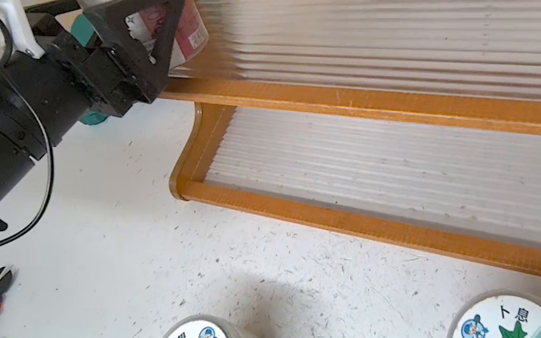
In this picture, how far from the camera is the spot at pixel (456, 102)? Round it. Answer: 11 inches from the camera.
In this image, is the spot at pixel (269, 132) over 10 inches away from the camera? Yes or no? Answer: yes
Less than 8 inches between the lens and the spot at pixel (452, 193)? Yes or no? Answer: no
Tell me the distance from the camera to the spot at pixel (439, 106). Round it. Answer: The camera is 11 inches from the spot at pixel (439, 106).
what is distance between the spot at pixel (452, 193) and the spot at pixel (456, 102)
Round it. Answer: They're about 6 inches apart.
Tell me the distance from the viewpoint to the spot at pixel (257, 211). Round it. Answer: Looks like 20 inches.
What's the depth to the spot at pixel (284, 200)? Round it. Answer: Estimated at 19 inches.
